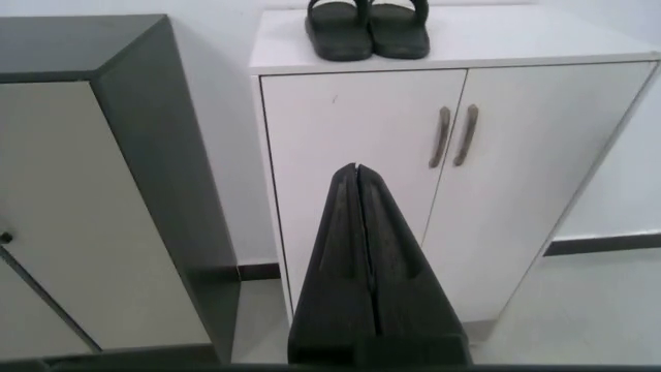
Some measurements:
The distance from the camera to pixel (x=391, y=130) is 0.37 meters.
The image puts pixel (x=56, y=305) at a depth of 0.54 meters.
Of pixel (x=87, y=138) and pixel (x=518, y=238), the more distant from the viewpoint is pixel (x=518, y=238).
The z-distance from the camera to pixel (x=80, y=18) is 0.47 meters.
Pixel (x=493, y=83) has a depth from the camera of 0.34 meters.
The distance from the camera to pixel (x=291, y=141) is 0.37 meters.
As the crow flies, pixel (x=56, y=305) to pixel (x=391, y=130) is 0.59 meters.
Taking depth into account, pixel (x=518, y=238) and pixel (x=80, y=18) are 0.73 meters apart.
